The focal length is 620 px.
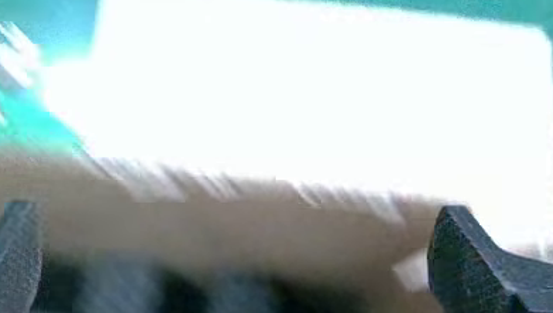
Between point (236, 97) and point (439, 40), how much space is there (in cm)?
17.2

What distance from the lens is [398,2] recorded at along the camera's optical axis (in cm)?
53.2

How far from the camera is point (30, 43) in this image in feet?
1.607

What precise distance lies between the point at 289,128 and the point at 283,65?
53 mm

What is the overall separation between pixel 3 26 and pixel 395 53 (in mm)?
322

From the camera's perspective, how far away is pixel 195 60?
0.500 metres

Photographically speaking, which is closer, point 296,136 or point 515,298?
point 515,298

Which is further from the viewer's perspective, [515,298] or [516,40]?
[516,40]

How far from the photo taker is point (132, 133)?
0.476 meters

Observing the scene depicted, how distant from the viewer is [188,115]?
0.486 meters

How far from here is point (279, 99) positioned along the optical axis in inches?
19.57

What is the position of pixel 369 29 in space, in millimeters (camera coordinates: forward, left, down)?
(523, -74, -104)

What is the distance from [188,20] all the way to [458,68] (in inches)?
8.74

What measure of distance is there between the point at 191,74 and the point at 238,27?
0.056 m

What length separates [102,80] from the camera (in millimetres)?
487

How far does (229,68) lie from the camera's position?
501mm

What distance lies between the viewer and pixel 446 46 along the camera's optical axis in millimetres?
525

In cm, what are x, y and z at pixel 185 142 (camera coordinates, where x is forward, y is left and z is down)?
(47.9, 7.2, -1.1)

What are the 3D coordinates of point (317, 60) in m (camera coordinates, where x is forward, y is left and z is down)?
(0.510, -0.031, -0.077)

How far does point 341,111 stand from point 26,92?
0.252 m
